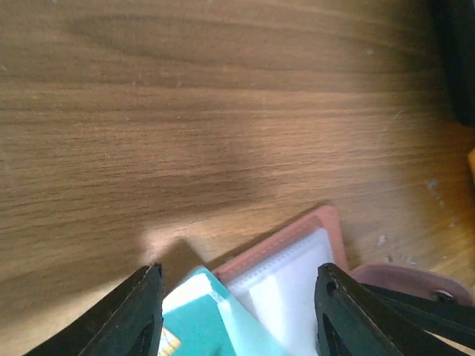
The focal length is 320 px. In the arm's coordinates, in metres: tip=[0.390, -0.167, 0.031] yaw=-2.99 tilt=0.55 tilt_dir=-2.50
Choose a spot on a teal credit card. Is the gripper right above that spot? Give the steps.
Teal credit card: at (208, 326)
Going straight down, the gripper lands at: (209, 256)
Gap right in the image ≈ -0.006 m
Gap up in the image ≈ -0.019 m
Image right, in the arm's axes = (cos(yaw), sin(yaw)) = (cos(-2.99), sin(-2.99)) = (-0.989, -0.151)
Image up, in the arm's axes = (-sin(yaw), cos(yaw)) = (0.151, -0.989)
Move = gap right × image right + gap up × image up = -0.006 × (-0.989, -0.151) + (-0.019) × (0.151, -0.989) = (0.003, 0.020) m
Goal = tip + move = (0.390, -0.167) + (0.003, 0.020) = (0.393, -0.147) m
Distance to move = √(0.003² + 0.020²) = 0.02022 m
Lined up (within 0.02 m)? 0.02022 ≥ 0.02, so no
